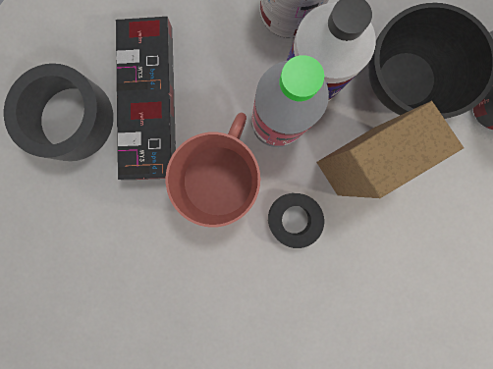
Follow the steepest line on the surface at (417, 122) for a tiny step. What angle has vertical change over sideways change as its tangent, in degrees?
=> 0°
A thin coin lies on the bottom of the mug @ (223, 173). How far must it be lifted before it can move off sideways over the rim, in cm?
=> 7.7 cm
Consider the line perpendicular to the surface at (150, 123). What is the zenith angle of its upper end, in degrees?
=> 0°
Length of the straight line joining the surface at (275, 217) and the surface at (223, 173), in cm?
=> 7.8 cm
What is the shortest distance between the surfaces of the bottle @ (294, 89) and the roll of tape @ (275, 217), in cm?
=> 5.5 cm
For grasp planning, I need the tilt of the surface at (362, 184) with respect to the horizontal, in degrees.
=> 90°
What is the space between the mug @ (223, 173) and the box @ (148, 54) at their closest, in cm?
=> 0.7 cm
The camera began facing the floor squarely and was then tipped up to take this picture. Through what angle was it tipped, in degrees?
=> 1°
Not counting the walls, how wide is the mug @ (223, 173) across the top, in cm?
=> 8.5 cm
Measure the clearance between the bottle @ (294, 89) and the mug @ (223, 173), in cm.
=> 0.7 cm
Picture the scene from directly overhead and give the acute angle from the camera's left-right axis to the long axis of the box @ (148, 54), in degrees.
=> 87°
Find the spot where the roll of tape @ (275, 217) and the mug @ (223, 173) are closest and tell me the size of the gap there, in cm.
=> 2.5 cm
